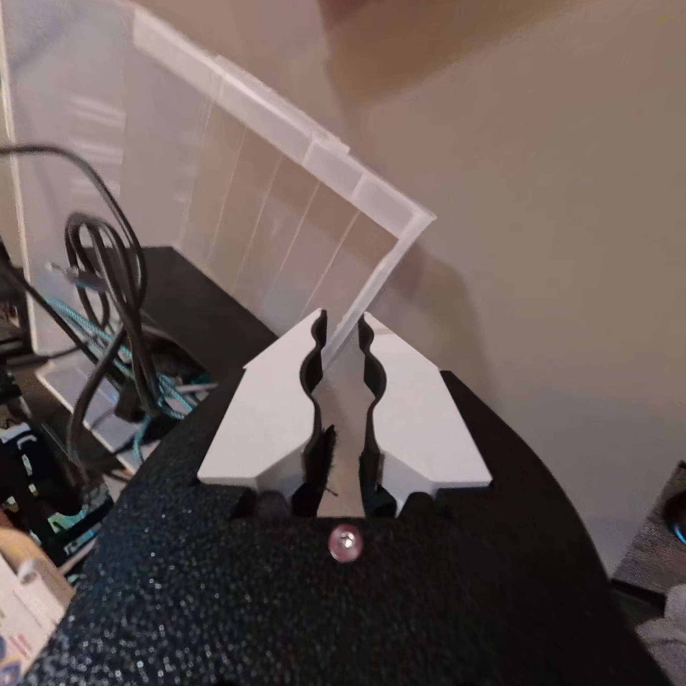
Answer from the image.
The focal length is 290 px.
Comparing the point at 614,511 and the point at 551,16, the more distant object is the point at 614,511.
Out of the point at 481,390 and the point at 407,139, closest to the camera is the point at 481,390.
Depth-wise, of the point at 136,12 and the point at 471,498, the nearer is the point at 471,498.
